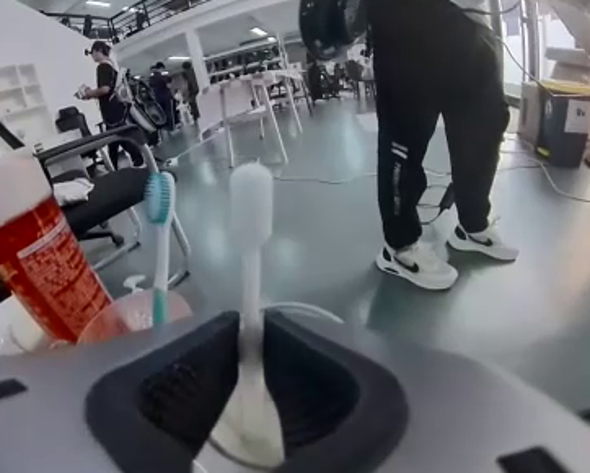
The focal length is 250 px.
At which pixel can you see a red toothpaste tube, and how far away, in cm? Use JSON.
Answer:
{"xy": [39, 256], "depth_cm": 9.9}

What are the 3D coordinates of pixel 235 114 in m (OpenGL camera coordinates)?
(-0.482, 1.015, -1.845)

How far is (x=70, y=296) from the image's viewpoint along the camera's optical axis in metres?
0.122

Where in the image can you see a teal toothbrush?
[157,238]

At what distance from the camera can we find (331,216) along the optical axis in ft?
4.232

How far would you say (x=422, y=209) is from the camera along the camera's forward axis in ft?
3.992

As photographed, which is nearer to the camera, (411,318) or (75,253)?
(75,253)

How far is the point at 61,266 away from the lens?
4.50 inches

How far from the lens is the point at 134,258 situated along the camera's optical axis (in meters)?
1.145

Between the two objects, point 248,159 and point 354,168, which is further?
point 248,159

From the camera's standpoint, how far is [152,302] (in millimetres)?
150

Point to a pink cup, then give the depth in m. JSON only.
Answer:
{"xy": [129, 322], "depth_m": 0.145}

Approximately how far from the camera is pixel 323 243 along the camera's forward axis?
111.5cm

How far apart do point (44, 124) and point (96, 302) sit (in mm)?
3909

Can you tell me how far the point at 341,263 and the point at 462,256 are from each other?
0.480 m

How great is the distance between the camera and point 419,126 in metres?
0.617

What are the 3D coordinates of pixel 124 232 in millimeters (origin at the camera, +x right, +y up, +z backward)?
(-1084, -11, -1354)

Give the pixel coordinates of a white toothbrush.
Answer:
[250, 263]

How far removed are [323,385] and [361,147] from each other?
7.332 ft

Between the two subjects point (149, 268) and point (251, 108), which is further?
point (251, 108)

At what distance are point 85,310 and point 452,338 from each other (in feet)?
2.780
